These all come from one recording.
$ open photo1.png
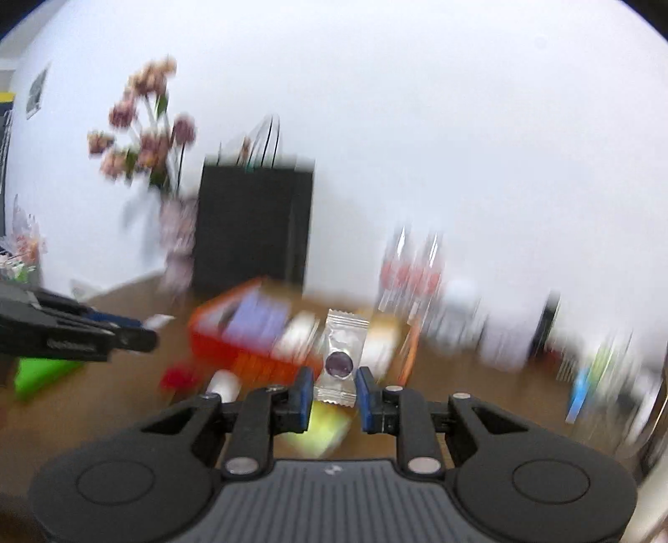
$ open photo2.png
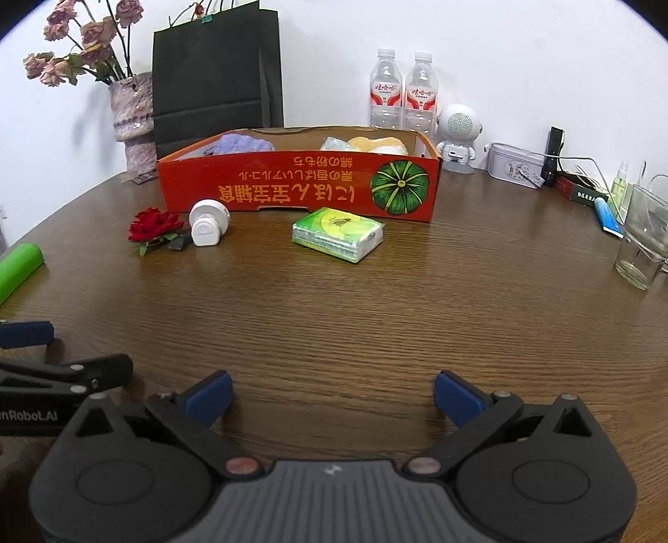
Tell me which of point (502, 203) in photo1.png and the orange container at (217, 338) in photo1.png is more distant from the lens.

Point (502, 203) in photo1.png.

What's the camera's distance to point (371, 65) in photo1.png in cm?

54.1 centimetres.

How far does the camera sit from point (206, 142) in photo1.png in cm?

71.2 centimetres.

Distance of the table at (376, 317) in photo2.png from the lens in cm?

19.9 centimetres.

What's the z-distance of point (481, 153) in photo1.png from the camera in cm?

53.9 centimetres.

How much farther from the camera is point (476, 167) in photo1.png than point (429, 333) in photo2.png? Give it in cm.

36.5 centimetres.

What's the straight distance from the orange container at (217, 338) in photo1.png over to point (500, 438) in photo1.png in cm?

41.6 centimetres.

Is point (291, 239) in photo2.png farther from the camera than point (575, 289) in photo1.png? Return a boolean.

False

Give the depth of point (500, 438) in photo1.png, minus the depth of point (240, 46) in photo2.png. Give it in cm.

-32.5 centimetres.

